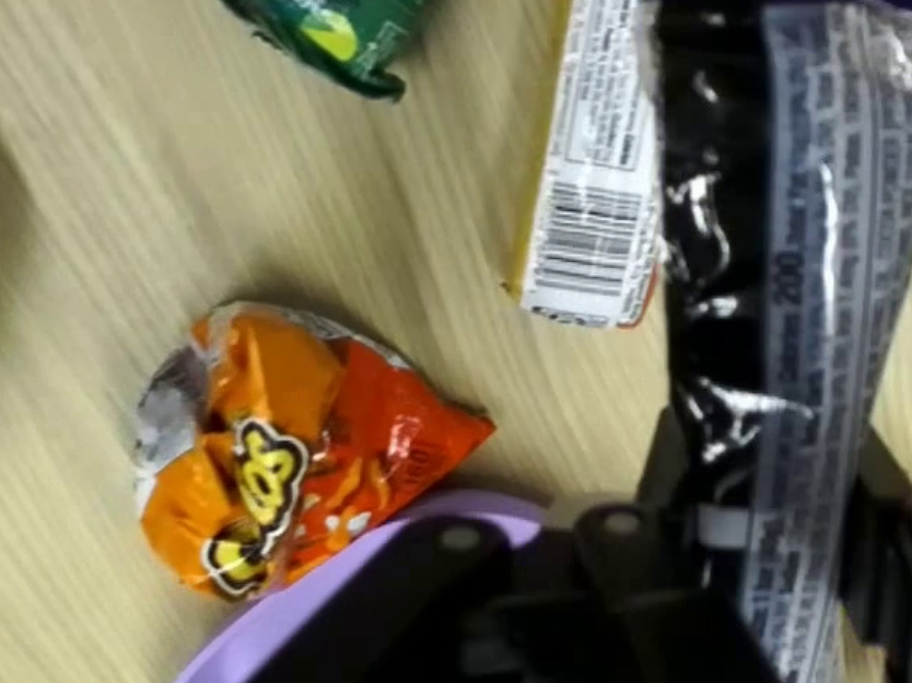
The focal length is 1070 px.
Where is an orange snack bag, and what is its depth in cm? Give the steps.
Location: (299, 436)
Opposite edges: (161, 559), (377, 343)
Size in pixels = sqrt((377 - 161)**2 + (559 - 343)**2) = 305 px
Physical size ~ 8.7 cm
Distance = focal length * physical size / size in pixels = 1070 * 8.7 / 305 = 30.5 cm
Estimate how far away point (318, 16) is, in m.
0.257
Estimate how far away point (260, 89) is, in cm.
29.2
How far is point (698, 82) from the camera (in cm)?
11.4
